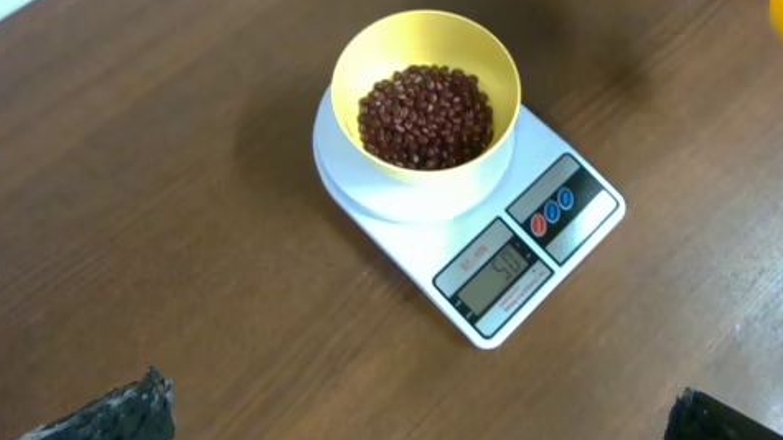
<question>In image terms, is the white scale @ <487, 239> left of the end effector?
Options: No | Yes</question>
<answer>No</answer>
<question>up or down in the cam view to aim at the pale yellow bowl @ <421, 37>
Options: up | down</question>
<answer>up</answer>
<question>What's the depth to the pale yellow bowl?
Options: 37 cm | 18 cm</question>
<answer>37 cm</answer>
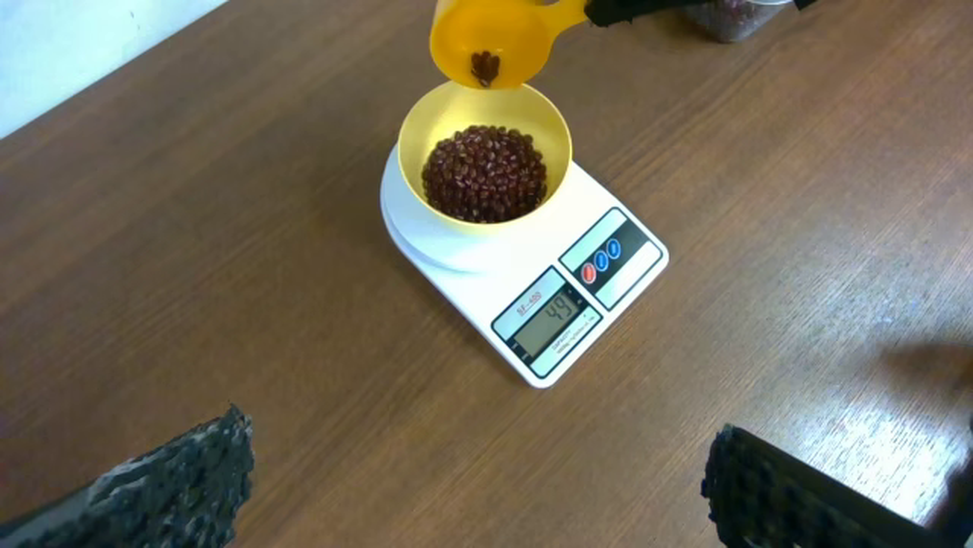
<question>In image terms, is the pale yellow bowl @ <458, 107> left of the end effector?
Options: No | Yes</question>
<answer>Yes</answer>
<question>up or down in the cam view to aim at the scoop @ <511, 29>
Options: up | down</question>
<answer>up</answer>
<question>What's the depth to the pale yellow bowl?
Options: 19 cm | 38 cm</question>
<answer>38 cm</answer>
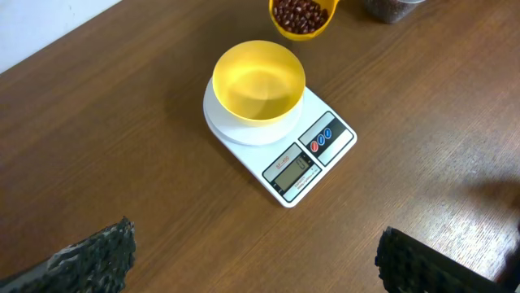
<question>In image terms, is the white scale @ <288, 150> left of the end effector?
Options: No | Yes</question>
<answer>No</answer>
<question>up or down in the cam view to aim at the yellow scoop @ <304, 37>
Options: up | down</question>
<answer>up</answer>
<question>What's the depth to the yellow scoop @ <304, 37>?
Options: 37 cm | 21 cm | 12 cm</question>
<answer>37 cm</answer>
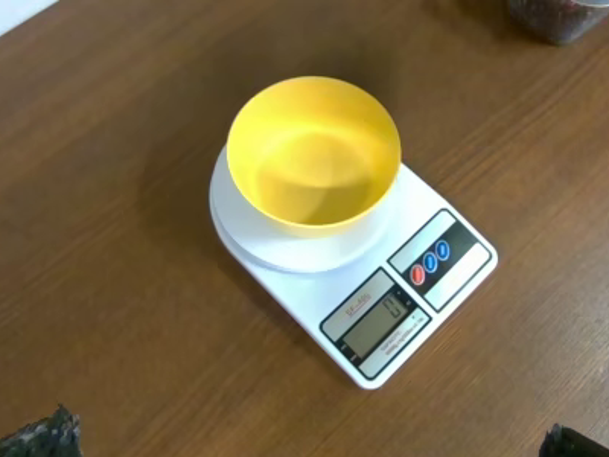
<question>In image terms, is the white scale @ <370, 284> left of the end effector?
Options: Yes | No</question>
<answer>No</answer>
<question>What's the depth to the pale yellow bowl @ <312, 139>?
Options: 362 cm | 173 cm | 39 cm | 82 cm</question>
<answer>39 cm</answer>
